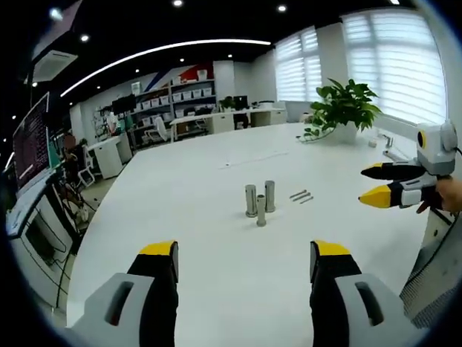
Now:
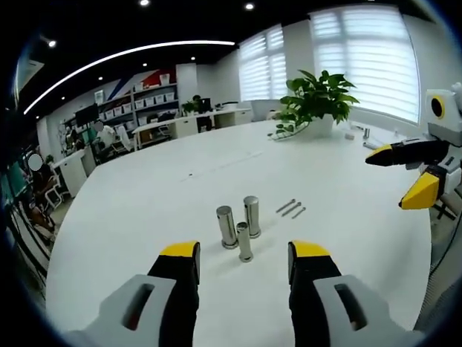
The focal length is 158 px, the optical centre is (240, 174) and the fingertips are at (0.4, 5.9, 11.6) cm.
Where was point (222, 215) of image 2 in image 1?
[249, 190]
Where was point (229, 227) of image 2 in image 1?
[252, 201]
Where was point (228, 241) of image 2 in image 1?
[250, 211]
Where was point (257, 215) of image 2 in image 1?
[273, 194]
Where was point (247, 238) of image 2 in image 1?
[263, 209]
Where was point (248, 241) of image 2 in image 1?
[263, 212]
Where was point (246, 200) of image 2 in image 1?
[266, 182]
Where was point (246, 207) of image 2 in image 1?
[265, 188]
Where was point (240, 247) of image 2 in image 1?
[258, 216]
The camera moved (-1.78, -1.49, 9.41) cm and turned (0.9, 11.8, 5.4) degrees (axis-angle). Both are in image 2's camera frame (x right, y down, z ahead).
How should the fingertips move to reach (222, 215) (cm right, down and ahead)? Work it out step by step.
Match in image 1: (249, 190)
Lens distortion: small
With the camera's turn undone = (249, 190) rotated by (-0.9, -11.8, -5.4) degrees = (218, 193)
Shift in y = 193 - 215 = -22 px
Pixels from centre = 193 - 174 = 19 px
Depth = (focal length × move down - pixels from centre × move ahead) / shift = (158 × (-1.49) - 19 × 9.41) / (-22) = (-235.42 - 178.79) / (-22) = -414.21 / (-22) = 18.8 cm
Right of the camera = (x - centre x) × depth / focal length = (222 - 240) × 18.8 / 158 = -2.1 cm
Down from the camera = (y - centre y) × depth / focal length = (215 - 174) × 18.8 / 158 = 4.9 cm
Offset = (right, down, depth) - fingertips = (-2.1, 4.9, 18.8) - (0.4, 5.9, 11.6) = (-2.5, -1.0, 7.2) cm
Would closing now pinch that exact spot? no
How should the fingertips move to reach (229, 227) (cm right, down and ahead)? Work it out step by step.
Match in image 1: (252, 201)
Lens distortion: too large to triangulate
Depth ≈ 19.3 cm
Right of the camera ≈ -1.4 cm
Down from the camera ≈ 6.9 cm
Offset = (right, down, depth) - fingertips = (-1.4, 6.9, 19.3) - (0.4, 5.9, 11.6) = (-1.8, 1.0, 7.7) cm
Would closing now pinch that exact spot? no
